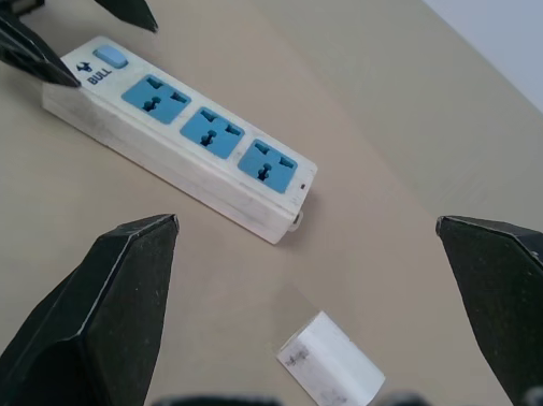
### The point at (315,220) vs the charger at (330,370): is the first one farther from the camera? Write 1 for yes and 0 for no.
1

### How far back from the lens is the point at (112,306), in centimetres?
~6.6 centimetres

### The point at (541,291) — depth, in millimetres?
~67 millimetres

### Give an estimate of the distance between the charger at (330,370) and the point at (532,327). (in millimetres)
~153 millimetres

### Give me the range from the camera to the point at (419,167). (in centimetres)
~40.3 centimetres

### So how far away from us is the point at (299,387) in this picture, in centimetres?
~23.1 centimetres

